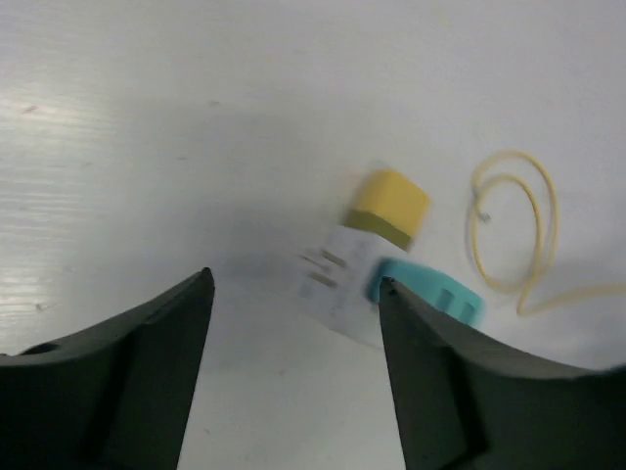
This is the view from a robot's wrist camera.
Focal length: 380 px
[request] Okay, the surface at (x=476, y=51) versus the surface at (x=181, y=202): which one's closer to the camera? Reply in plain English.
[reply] Depth-wise, of the surface at (x=476, y=51) and the surface at (x=181, y=202), the nearer is the surface at (x=181, y=202).
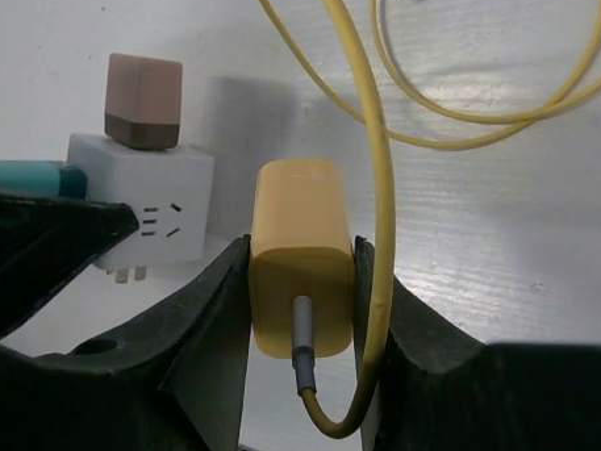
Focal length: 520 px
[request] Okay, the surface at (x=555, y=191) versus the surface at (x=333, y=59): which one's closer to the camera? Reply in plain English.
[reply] Depth-wise, of the surface at (x=555, y=191) and the surface at (x=333, y=59), the nearer is the surface at (x=555, y=191).
